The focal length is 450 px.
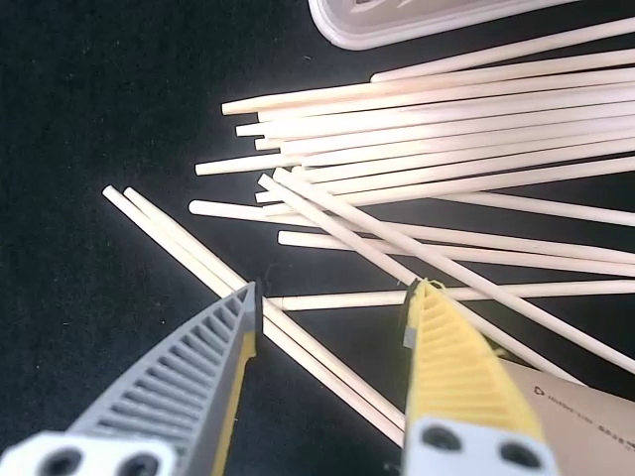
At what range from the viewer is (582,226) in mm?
194

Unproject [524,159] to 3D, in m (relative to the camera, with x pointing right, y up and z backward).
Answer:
(0.092, 0.031, -0.190)

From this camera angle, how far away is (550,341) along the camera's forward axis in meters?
0.194

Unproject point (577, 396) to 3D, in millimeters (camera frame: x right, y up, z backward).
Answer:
(92, -55, -153)

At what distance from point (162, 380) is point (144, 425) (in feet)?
0.044

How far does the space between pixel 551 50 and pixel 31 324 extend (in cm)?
24.9

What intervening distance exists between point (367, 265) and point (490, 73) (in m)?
0.095

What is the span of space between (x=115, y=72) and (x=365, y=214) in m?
0.121

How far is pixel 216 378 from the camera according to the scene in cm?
9.5

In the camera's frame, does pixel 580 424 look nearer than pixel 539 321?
Yes

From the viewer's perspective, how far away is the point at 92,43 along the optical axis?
0.190m

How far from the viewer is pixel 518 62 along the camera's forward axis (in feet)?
0.624

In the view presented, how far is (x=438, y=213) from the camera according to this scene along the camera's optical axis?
193 mm

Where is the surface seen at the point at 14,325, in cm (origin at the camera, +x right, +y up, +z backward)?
(-12.5, -4.0, -19.4)

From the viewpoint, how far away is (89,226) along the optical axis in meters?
0.192

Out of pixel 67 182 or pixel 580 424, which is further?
pixel 67 182

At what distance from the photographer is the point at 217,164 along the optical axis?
0.627 ft

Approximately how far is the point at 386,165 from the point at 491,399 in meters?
0.118

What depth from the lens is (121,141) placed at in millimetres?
191

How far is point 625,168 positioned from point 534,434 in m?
0.161
